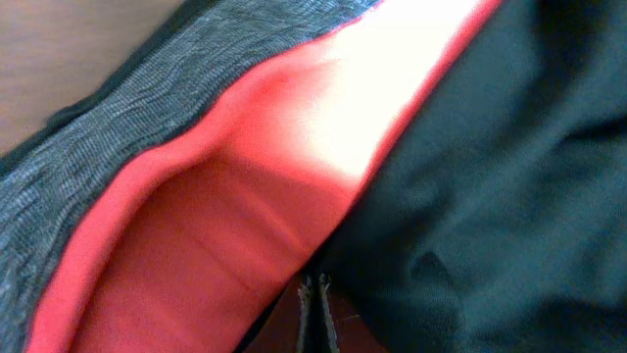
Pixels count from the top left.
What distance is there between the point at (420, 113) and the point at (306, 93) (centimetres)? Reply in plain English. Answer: Going straight from the point at (420, 113) to the point at (306, 93) covers 4.4 centimeters.
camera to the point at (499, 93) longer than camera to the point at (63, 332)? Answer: Yes.
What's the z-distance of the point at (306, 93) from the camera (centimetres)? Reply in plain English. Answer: Along the camera's viewing axis, the point at (306, 93) is 11.1 centimeters out.
